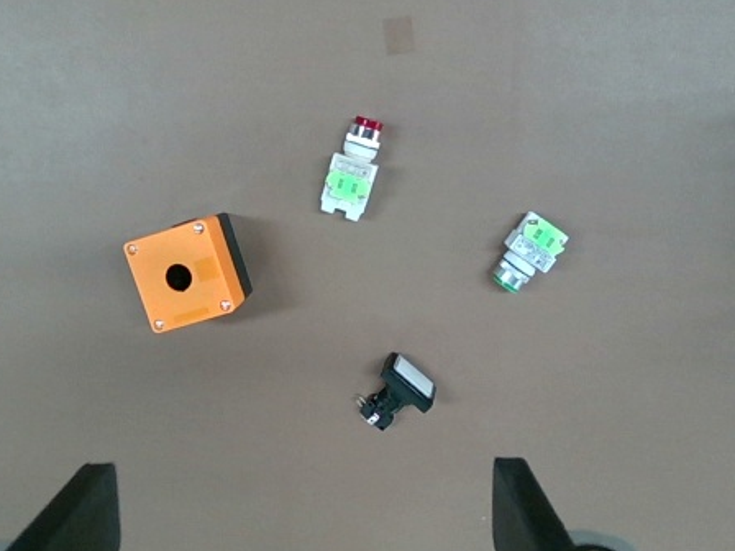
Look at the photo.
### Find the distance between the orange box at 189,269 and the camera. I need it in inches.
Around 19.5 in.

### In which direction and by how much should the end effector translate sideways to align with the orange box at 189,269 in inches?
Left: 4.5 in.

